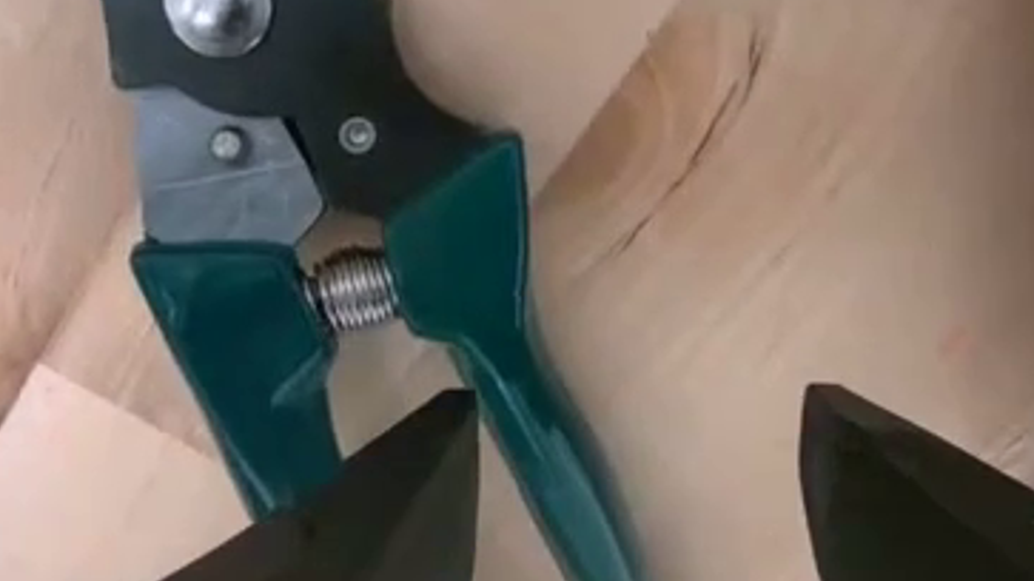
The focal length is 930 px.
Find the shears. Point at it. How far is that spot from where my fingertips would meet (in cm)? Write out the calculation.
Where the fingertips would meet: pixel (648, 426), depth ~ 10.9 cm
Shears: pixel (326, 291), depth ~ 11.5 cm
Ahead = object depth - fingertip depth = 11.5 - 10.9 = 0.6 cm
Right of the fingertips ~ -3.9 cm
Down from the fingertips ~ -1.6 cm
Straight-line distance = sqrt(ahead**2 + right**2 + down**2) = sqrt(0.6**2 + (-3.9)**2 + (-1.6)**2) = 4.3 cm
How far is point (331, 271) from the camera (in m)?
0.116
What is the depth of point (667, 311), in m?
0.134
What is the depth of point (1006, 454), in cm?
14.3
